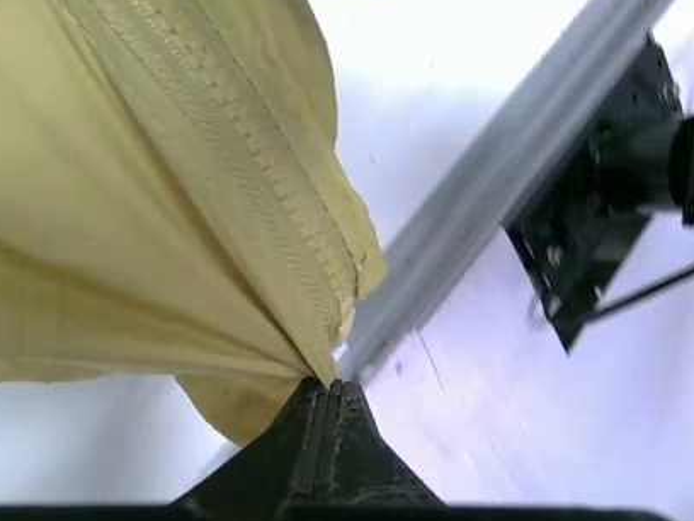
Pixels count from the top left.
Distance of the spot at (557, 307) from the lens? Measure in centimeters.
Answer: 45.5 centimeters
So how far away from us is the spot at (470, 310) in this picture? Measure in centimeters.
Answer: 40.1 centimeters
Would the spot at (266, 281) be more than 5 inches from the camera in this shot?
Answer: Yep
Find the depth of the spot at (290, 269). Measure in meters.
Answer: 0.164 meters
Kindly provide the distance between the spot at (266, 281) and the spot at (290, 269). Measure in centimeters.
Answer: 0.6 centimeters
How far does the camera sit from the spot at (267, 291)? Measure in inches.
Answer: 6.4 inches
